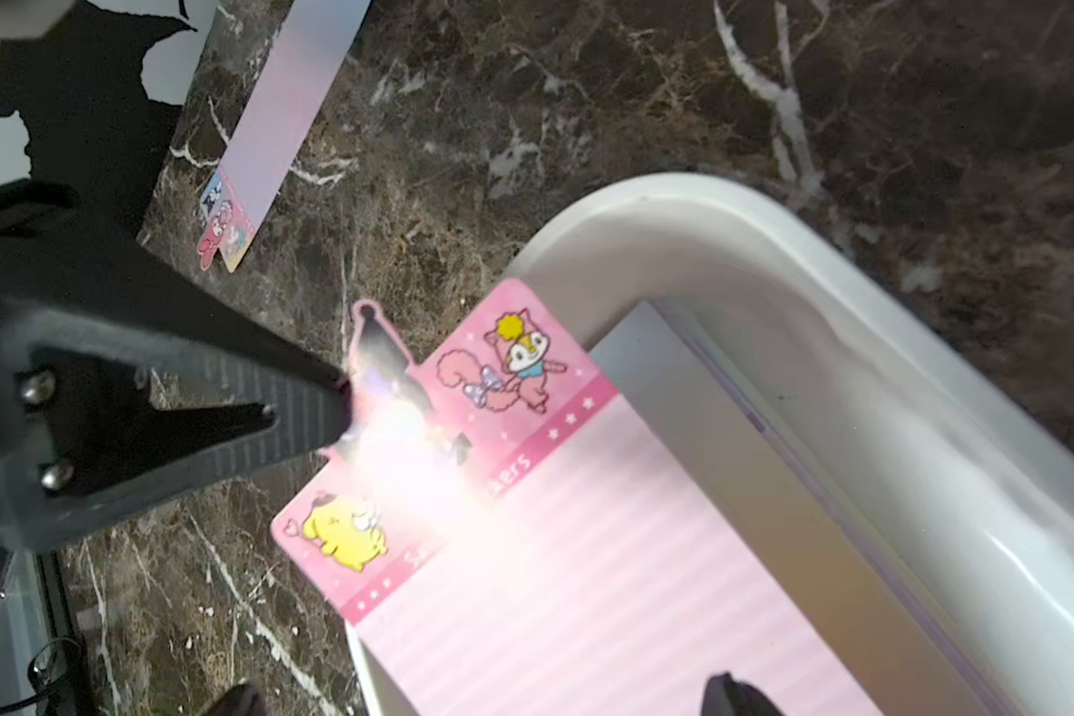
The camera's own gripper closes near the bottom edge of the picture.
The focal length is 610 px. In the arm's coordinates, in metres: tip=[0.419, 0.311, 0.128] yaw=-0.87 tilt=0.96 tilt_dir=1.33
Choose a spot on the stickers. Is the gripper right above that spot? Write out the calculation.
Stickers: pixel (611, 648)
Going straight down, the gripper lands at: (662, 650)
Offset right in the picture ≈ -0.011 m
Offset up in the picture ≈ 0.000 m
Picture right, in the arm's axes = (cos(yaw), sin(yaw)) = (cos(-0.87), sin(-0.87)) = (0.645, -0.764)
Picture up, in the arm's axes = (-sin(yaw), cos(yaw)) = (0.764, 0.645)
Move = offset right × picture right + offset up × picture up = -0.011 × (0.645, -0.764) + 0.000 × (0.764, 0.645) = (-0.007, 0.008) m
Goal = tip + move = (0.419, 0.311) + (-0.007, 0.008) = (0.412, 0.319) m
Length of the move = √((-0.007)² + 0.008²) = 0.011 m
Lined up (within 0.02 m)? 0.011 < 0.02, so yes
